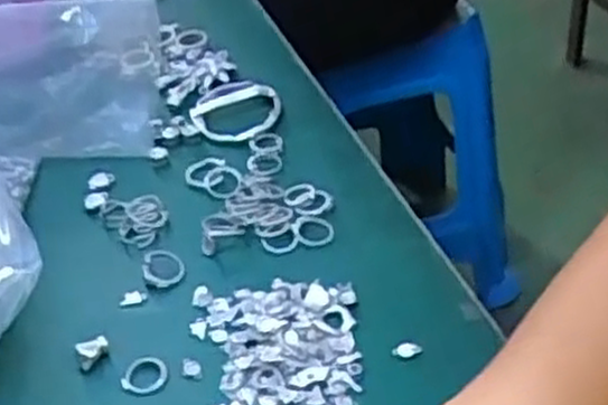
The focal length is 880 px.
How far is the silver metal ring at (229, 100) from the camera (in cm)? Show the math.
Edge pixels: (189, 112), (281, 112)
Physical span ≈ 6.2 cm
Span in the image = 281 - 189 = 92 px
Depth = focal length × physical span / span in the image = 880 × 6.2 / 92 = 59.3 cm
